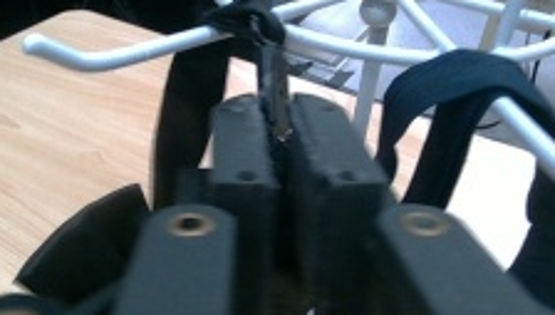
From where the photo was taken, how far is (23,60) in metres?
0.484

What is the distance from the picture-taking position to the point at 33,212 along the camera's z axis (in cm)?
34.1

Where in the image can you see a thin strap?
[271, 83]

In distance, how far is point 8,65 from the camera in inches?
18.66

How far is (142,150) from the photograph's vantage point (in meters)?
0.399

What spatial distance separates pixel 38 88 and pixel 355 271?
43.7 cm

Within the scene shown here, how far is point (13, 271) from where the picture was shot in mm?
304

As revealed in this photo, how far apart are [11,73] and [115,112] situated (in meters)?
0.119

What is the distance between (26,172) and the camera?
1.206 ft

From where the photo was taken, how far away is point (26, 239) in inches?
12.75

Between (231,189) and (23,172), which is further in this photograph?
(23,172)

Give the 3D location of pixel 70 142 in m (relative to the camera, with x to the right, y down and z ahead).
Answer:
(-0.157, -0.011, 0.397)

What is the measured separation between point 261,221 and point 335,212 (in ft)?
0.034

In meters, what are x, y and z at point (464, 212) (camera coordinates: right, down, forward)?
(0.126, 0.036, 0.381)

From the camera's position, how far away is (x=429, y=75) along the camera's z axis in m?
0.104

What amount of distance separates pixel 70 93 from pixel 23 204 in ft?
0.442
